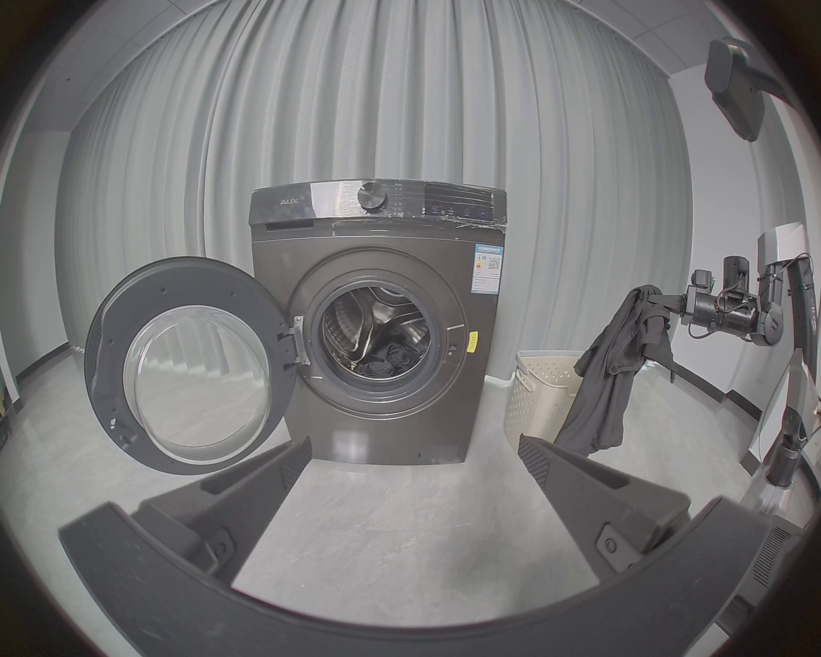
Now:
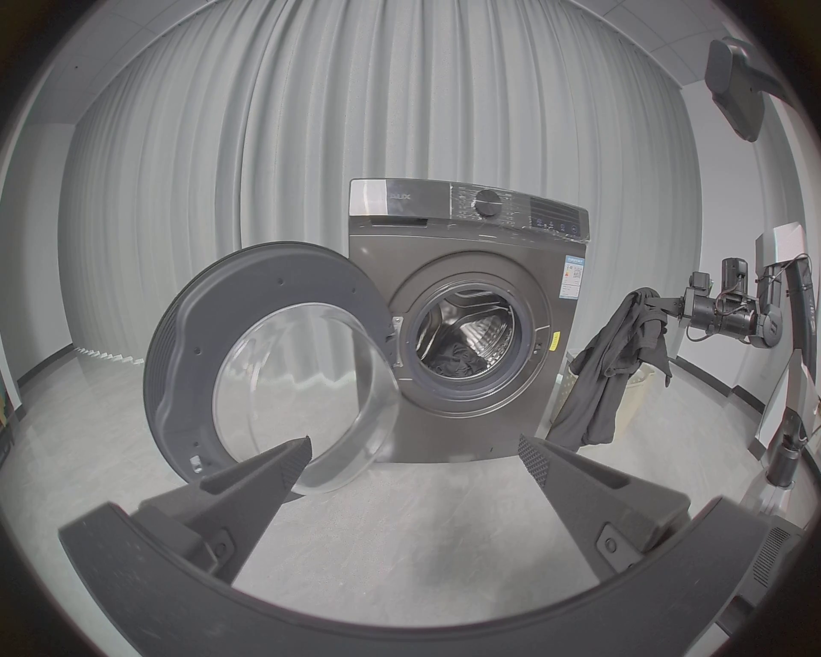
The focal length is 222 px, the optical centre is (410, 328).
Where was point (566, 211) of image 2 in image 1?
[473, 194]
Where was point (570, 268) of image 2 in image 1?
[482, 259]
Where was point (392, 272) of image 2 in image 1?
[289, 274]
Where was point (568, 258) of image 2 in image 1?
[479, 247]
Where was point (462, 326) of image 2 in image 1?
[402, 325]
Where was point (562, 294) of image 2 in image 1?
[475, 288]
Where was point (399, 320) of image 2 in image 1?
[300, 319]
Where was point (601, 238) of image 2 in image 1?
[570, 232]
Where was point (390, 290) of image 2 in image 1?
[288, 291]
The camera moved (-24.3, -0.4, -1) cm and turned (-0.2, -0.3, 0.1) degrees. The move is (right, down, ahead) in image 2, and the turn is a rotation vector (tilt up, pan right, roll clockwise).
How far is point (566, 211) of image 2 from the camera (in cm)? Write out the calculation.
Match in image 1: (473, 194)
Lens distortion: too large to triangulate
Depth by eye ≈ 43.7 cm
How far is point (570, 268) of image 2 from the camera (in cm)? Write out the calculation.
Match in image 1: (482, 259)
Lens distortion: too large to triangulate
Depth by eye ≈ 48.5 cm
